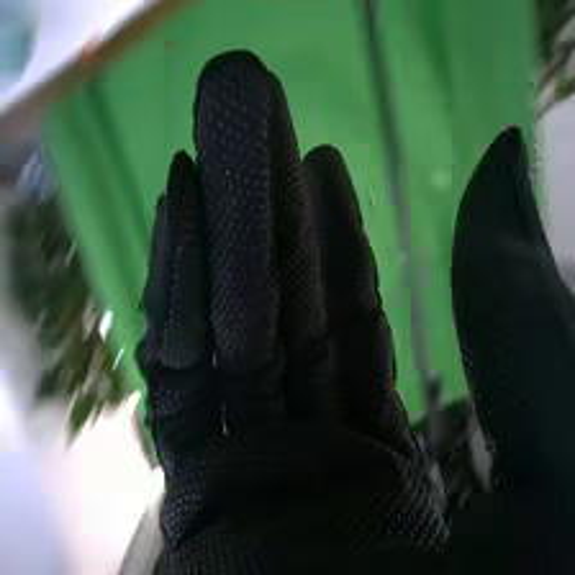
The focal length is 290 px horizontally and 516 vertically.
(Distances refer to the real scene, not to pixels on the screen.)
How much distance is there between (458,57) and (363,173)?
45.0cm

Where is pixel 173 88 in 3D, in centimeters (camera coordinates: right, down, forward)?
(-49.2, -46.5, 121.1)

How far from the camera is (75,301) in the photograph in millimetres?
2618

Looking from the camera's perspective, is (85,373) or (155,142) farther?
(85,373)

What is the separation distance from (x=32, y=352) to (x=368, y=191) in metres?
2.97

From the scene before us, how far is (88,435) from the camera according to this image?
2900 millimetres

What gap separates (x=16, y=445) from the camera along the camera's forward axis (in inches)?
92.61

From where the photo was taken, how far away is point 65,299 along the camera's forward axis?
2.60 meters

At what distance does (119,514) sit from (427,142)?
3.47 m

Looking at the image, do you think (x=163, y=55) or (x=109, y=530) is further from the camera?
(x=109, y=530)

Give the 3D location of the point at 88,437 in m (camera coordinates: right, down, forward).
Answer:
(-2.024, 0.858, 2.883)

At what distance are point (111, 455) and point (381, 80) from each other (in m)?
3.60

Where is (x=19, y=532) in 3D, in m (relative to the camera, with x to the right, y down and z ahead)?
(-2.269, 1.163, 2.418)

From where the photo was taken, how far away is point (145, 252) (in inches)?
50.99

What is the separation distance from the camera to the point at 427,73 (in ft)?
3.84

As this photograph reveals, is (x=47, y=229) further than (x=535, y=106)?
Yes

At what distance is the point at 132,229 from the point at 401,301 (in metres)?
1.22

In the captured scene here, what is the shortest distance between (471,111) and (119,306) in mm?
1606

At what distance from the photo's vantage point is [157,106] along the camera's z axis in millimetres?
1220

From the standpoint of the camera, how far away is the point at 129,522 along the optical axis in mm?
3162

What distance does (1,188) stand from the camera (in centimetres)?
245.3
